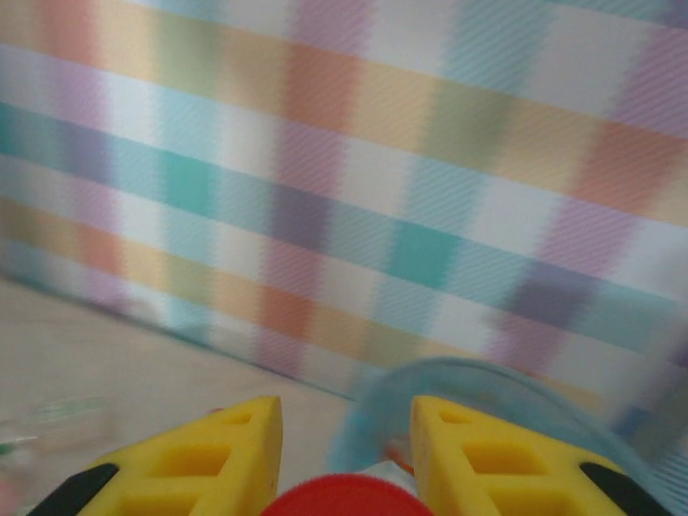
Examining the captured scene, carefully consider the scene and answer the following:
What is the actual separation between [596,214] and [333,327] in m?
0.392

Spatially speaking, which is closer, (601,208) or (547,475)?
(547,475)

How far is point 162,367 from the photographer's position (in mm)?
700

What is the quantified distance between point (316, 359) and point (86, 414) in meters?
0.339

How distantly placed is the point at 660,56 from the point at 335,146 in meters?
0.339

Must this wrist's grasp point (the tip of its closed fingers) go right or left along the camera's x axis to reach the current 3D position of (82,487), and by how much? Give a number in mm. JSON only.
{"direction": "left", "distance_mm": 37}

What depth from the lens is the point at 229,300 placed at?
70.4 centimetres

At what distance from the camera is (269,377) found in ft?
2.378

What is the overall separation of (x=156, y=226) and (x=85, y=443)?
1.065ft

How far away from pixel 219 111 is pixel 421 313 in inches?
15.39

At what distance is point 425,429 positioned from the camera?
74mm

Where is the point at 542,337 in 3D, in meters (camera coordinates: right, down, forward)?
(0.280, 0.107, 0.578)

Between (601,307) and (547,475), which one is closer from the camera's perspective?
(547,475)

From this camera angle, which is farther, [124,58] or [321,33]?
[124,58]

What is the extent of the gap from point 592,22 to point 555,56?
4.0 centimetres

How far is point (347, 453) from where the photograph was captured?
352 mm

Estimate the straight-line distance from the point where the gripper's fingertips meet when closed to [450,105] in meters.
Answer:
0.445

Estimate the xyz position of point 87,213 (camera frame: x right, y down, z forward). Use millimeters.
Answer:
(-418, -77, 697)

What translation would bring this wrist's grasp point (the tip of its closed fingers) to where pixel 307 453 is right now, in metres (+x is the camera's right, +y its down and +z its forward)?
(-0.047, 0.252, 0.531)

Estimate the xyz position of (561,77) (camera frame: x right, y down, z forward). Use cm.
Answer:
(22.7, -18.5, 42.7)

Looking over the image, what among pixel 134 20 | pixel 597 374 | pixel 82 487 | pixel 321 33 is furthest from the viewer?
pixel 597 374

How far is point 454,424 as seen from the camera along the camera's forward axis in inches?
2.98

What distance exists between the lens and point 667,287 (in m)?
0.500

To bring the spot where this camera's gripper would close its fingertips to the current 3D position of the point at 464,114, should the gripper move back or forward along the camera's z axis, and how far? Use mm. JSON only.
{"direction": "forward", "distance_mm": 375}

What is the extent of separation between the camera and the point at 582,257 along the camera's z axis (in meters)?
0.510

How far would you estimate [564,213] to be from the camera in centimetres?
49.1

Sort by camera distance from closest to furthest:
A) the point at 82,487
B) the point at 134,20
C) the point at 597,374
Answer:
1. the point at 82,487
2. the point at 134,20
3. the point at 597,374
